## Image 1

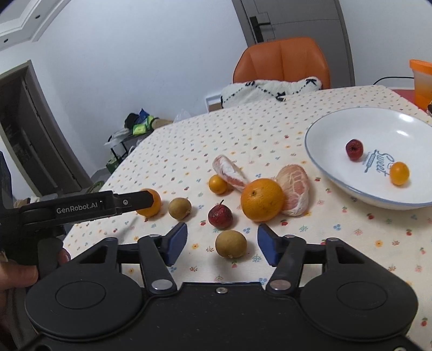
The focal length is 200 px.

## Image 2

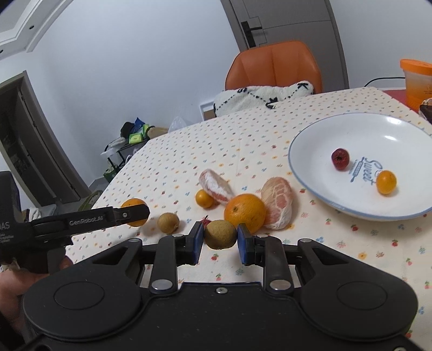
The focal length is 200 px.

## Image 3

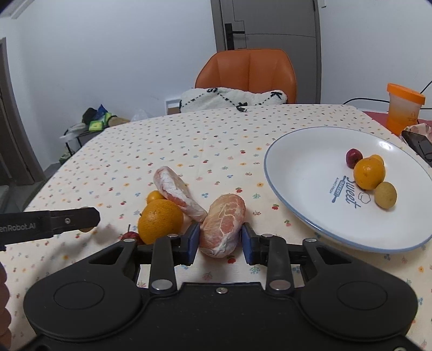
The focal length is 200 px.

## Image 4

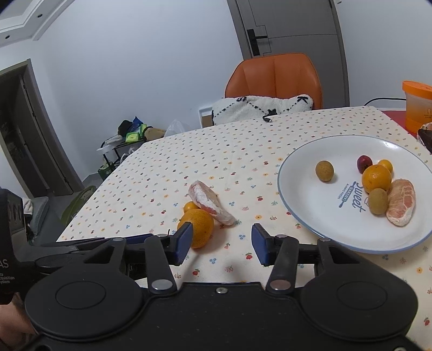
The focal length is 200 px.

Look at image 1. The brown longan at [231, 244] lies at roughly 16.4 centimetres from the camera.
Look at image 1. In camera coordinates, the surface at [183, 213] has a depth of 23.0 centimetres.
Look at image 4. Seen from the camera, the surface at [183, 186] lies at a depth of 33.1 centimetres.
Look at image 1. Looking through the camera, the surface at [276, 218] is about 19.5 centimetres away.
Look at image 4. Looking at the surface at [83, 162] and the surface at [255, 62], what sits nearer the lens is the surface at [255, 62].
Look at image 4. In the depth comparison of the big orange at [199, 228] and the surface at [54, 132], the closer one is the big orange at [199, 228].
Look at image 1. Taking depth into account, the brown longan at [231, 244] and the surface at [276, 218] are 5.9 centimetres apart.
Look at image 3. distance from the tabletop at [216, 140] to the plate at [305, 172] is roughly 16.5 centimetres
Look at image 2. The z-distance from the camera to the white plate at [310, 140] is 25.0 centimetres.
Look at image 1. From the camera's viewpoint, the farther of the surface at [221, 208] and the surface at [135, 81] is the surface at [135, 81].
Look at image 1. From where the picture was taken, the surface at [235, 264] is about 16.8 centimetres away.
